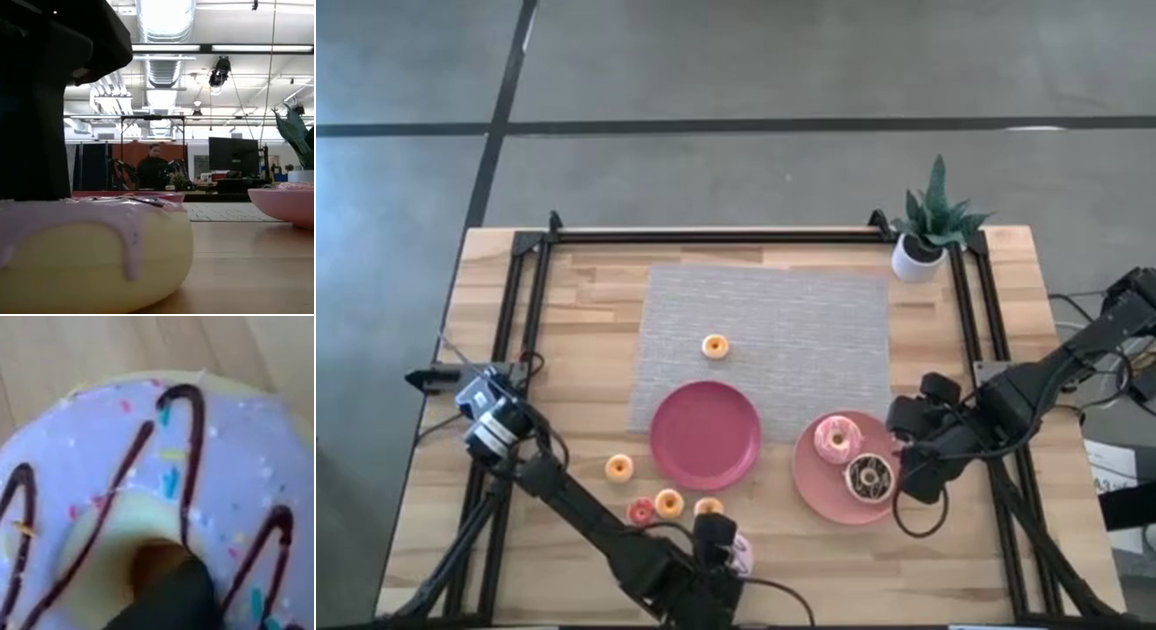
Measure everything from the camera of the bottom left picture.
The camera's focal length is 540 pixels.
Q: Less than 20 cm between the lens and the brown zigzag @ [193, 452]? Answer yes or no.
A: Yes
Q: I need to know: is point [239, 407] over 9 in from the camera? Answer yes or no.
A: No
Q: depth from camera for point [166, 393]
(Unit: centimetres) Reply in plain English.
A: The distance between the lens and point [166, 393] is 10.1 cm.
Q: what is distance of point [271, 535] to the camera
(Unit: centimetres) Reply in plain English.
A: Seen from the camera, point [271, 535] lies at a depth of 9.1 cm.
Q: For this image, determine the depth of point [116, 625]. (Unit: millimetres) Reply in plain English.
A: In this image, the depth of point [116, 625] is roughly 77 mm.
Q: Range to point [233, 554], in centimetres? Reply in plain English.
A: The depth of point [233, 554] is 9.2 cm.
